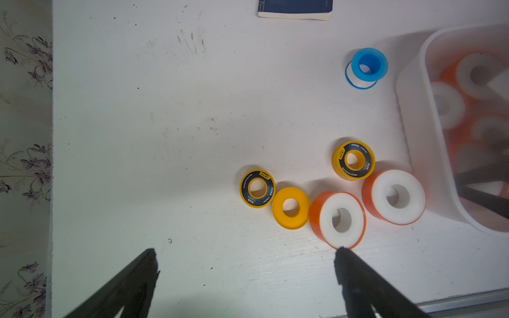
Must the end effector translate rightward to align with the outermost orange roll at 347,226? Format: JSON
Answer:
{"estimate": true}
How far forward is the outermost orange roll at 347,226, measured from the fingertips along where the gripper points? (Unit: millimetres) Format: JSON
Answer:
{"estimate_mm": 114}
